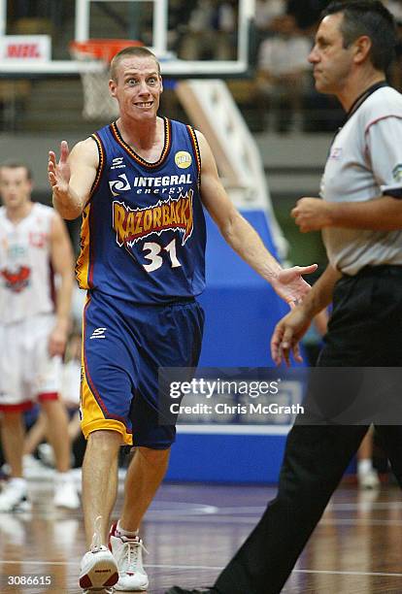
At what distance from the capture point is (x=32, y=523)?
599 inches

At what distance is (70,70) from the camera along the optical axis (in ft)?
75.2

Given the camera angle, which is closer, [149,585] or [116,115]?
[149,585]

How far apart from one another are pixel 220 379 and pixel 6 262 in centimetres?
310

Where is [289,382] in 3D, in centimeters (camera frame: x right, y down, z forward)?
(59, 57, 1591)

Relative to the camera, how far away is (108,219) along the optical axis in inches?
399

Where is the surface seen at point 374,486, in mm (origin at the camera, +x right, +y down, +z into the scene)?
(1520, 1664, 20859)

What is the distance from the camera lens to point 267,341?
2089 centimetres

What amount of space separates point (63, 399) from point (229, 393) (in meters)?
12.1

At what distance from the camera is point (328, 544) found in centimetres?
1323

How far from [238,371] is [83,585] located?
7.81 m

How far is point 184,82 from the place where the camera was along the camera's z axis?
26672mm

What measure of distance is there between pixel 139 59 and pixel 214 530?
5049mm

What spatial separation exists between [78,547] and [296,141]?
87.1 feet

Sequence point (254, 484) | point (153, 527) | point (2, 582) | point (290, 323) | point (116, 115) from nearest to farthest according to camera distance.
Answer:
1. point (290, 323)
2. point (2, 582)
3. point (153, 527)
4. point (254, 484)
5. point (116, 115)

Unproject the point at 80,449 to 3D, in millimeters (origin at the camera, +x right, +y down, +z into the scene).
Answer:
(-1196, 1513, 23531)

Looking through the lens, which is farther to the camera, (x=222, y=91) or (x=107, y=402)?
(x=222, y=91)

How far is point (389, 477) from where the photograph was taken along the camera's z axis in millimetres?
22750

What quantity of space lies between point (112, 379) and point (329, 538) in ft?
15.2

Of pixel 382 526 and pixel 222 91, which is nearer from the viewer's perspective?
pixel 382 526

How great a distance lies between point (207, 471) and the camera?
2127 centimetres

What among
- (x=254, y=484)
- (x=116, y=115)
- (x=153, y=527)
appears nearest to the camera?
(x=153, y=527)

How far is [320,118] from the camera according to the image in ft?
131
